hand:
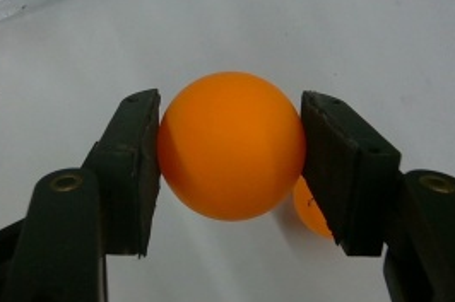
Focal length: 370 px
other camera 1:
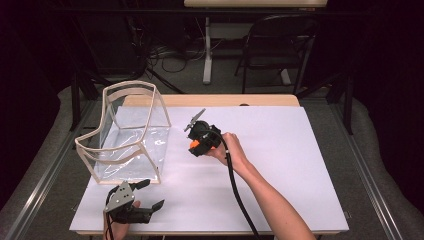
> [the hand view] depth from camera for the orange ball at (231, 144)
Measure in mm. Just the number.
77
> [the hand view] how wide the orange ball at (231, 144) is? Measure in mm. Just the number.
34
